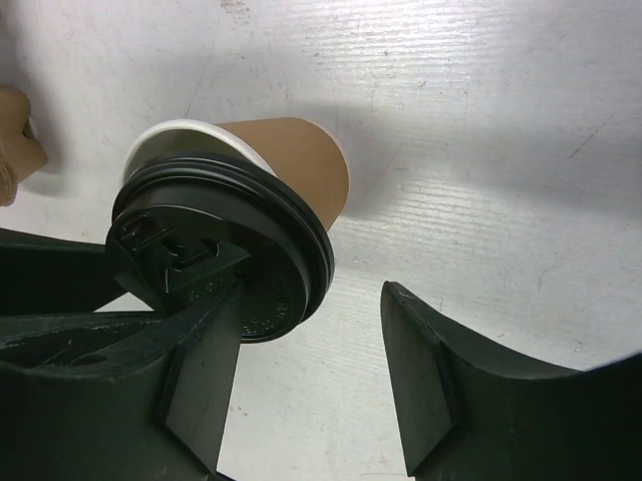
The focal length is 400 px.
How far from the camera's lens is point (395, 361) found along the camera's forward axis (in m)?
0.117

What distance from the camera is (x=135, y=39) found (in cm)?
24.3

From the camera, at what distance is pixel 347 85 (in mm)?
200

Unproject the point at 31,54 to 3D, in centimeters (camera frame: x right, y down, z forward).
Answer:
(-21.2, -13.6, 28.8)

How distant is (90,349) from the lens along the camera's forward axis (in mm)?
149

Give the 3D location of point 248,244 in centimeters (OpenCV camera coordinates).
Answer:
(-2.3, 0.2, 12.8)

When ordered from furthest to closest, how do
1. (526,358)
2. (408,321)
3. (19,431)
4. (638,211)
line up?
(638,211), (408,321), (526,358), (19,431)

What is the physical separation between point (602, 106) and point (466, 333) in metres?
0.129

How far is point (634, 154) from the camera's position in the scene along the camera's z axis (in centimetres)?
16.1

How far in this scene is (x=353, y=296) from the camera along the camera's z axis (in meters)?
0.252

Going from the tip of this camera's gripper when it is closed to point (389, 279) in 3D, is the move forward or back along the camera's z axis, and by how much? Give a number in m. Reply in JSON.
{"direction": "forward", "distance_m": 0.087}

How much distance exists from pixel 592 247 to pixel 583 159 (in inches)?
1.65

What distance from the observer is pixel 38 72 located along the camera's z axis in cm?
29.3

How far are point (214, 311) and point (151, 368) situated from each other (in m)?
0.041

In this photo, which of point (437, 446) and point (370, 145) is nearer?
point (437, 446)

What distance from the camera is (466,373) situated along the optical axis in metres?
0.065

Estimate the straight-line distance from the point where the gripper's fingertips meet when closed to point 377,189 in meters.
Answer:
0.088

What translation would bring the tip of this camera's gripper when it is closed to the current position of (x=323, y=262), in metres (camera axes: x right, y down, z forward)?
(0.005, -0.011, -0.008)

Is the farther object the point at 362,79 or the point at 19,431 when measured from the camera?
the point at 362,79

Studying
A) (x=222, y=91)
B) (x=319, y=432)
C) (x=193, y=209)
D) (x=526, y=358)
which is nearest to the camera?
(x=526, y=358)

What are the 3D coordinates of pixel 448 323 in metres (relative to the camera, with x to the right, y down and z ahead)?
(0.033, 0.021, 0.100)

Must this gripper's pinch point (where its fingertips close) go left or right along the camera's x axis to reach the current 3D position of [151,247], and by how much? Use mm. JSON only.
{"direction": "left", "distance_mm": 54}

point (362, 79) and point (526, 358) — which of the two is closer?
point (526, 358)

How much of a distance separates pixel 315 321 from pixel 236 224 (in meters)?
0.166

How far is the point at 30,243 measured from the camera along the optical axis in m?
0.173

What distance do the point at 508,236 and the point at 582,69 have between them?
0.258 feet
